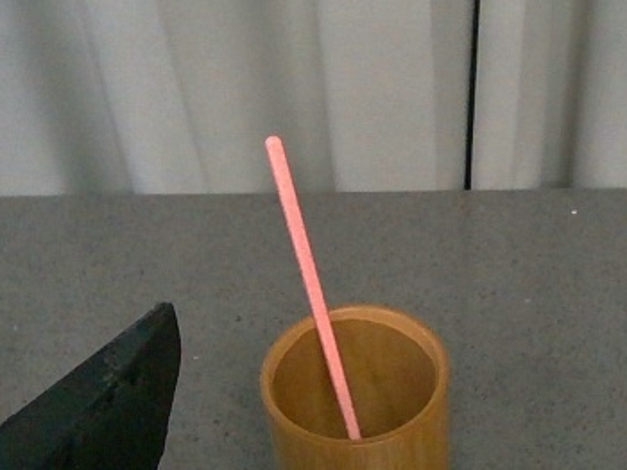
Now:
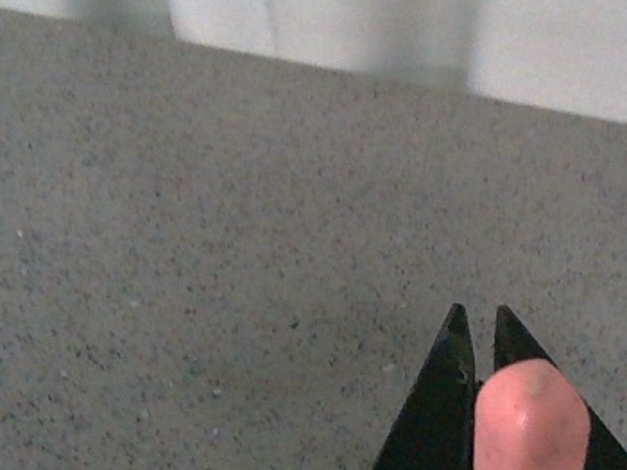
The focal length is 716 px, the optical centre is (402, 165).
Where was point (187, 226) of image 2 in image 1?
[166, 285]
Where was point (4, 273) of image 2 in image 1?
[53, 327]
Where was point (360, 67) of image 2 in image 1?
[263, 189]
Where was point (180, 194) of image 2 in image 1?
[158, 270]
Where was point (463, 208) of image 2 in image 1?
[338, 247]
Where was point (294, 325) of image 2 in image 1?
[241, 318]
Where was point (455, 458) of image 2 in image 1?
on the gripper
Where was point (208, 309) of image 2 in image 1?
[187, 320]
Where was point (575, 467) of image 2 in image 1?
on the gripper
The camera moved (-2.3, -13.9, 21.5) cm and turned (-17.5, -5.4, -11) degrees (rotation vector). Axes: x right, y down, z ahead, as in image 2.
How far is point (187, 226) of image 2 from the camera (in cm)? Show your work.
Same point in image 1: (166, 285)
Lens distortion: small
Without the rotation = (166, 285) rotated by (17.5, 5.4, 11) degrees = (241, 25)
Parallax in y = 25 - 226 = -201 px
Pixels from centre = 25 - 165 = -140 px
Depth = (focal length * move down - pixels from centre * move ahead) / parallax = (716 * (-13.9) - (-140) * 21.5) / (-201) = (-9952.4 - (-3010)) / (-201) = -6942.4 / (-201) = 34.5 cm
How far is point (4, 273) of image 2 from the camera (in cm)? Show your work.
Same point in image 1: (53, 327)
Lens distortion: small
Without the rotation = (53, 327) rotated by (17.5, 5.4, 11) degrees = (133, 45)
Parallax in y = 45 - 273 = -228 px
Pixels from centre = 45 - 165 = -120 px
Depth = (focal length * move down - pixels from centre * move ahead) / parallax = (716 * (-13.9) - (-120) * 21.5) / (-228) = (-9952.4 - (-2580)) / (-228) = -7372.4 / (-228) = 32.3 cm
